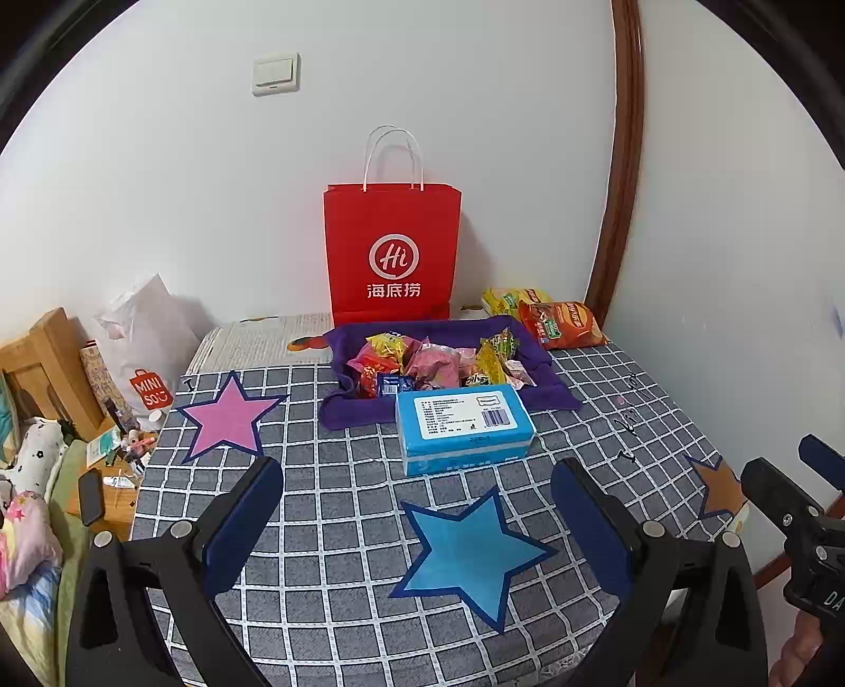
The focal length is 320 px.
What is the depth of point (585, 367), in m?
0.56
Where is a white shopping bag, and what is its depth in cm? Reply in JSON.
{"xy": [142, 332], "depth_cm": 44.0}
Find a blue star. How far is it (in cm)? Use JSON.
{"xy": [470, 556], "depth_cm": 28.4}
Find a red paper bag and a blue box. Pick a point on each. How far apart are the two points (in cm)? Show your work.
Red paper bag: at (391, 237), depth: about 50.7 cm
Blue box: at (470, 425), depth: about 36.2 cm
Gap across the image: about 29.9 cm
Depth gap = 50.7 - 36.2 = 14.5 cm
Total distance = sqrt(gap across the image^2 + depth gap^2) = sqrt(29.9^2 + 14.5^2) = 33.2 cm
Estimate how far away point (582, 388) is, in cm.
50.9
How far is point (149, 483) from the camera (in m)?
0.30
